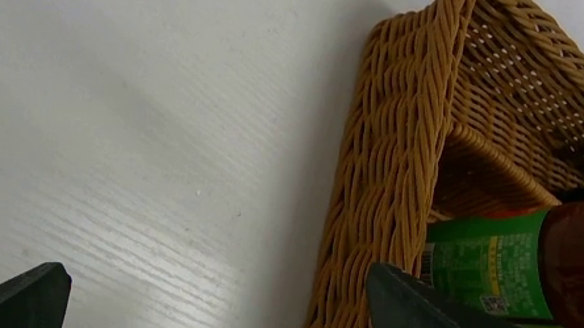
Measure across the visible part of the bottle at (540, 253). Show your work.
Actual span ≈ 4.8 cm
Opposite edges: (540, 210), (540, 327)
Apparent span = 327 - 210 = 117 px
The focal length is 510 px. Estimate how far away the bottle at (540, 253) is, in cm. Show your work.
Distance = focal length × actual span / apparent span = 510 × 4.8 / 117 = 20.9 cm
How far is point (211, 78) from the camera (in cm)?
23.8
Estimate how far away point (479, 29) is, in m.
0.291
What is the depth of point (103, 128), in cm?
20.8
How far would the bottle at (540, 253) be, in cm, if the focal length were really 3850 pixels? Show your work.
Distance = focal length × actual span / apparent span = 3850 × 4.8 / 117 = 157.9 cm
